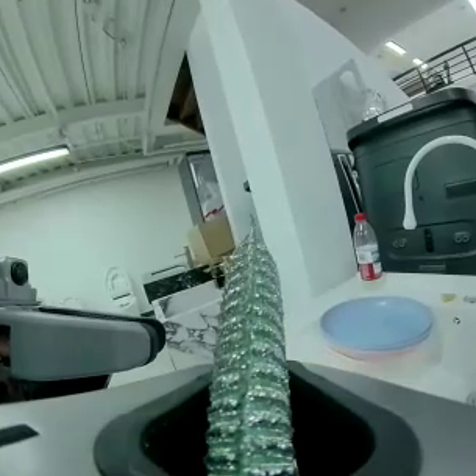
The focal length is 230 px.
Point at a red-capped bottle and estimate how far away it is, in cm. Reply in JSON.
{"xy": [367, 247], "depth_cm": 62.5}
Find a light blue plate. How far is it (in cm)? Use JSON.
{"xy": [378, 323], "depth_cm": 50.8}
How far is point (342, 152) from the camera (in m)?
1.29
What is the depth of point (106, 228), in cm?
348.6
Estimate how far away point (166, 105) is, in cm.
241.5
